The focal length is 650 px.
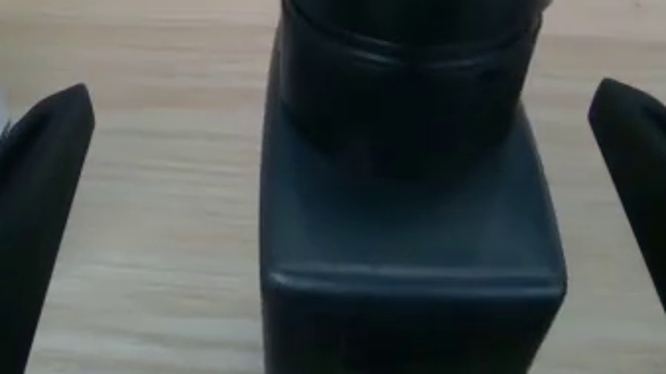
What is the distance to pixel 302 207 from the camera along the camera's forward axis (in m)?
0.07

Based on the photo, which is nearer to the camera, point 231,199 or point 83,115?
point 83,115

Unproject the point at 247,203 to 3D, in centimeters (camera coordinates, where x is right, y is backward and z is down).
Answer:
(-2.8, -20.7, 0.5)

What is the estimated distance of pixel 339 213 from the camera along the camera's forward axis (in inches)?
2.86

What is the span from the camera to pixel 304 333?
74 mm

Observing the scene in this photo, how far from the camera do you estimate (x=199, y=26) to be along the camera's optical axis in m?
0.27

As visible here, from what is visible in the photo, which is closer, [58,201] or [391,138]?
[391,138]

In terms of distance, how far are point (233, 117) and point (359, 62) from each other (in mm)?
172

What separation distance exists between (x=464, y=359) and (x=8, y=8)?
27.4cm

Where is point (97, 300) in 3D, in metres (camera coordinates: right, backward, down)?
(-0.067, -0.181, 0.032)

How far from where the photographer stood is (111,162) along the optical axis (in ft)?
0.71

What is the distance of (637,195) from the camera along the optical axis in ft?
0.36

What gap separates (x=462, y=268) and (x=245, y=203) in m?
0.14

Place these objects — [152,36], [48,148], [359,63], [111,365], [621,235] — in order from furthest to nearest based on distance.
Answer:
[152,36] → [621,235] → [111,365] → [48,148] → [359,63]

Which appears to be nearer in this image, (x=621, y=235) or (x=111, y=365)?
(x=111, y=365)

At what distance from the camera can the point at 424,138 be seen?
0.07 m

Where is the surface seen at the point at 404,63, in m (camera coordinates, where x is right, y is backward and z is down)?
(0.007, -0.063, -0.012)

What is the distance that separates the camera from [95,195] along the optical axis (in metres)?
0.21

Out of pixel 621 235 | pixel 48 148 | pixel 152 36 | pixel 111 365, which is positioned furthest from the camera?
pixel 152 36

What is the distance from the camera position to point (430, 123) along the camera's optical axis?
0.231ft

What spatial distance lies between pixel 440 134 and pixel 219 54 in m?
0.20

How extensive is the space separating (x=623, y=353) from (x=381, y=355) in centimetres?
12.9

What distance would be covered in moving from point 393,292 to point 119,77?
206 millimetres
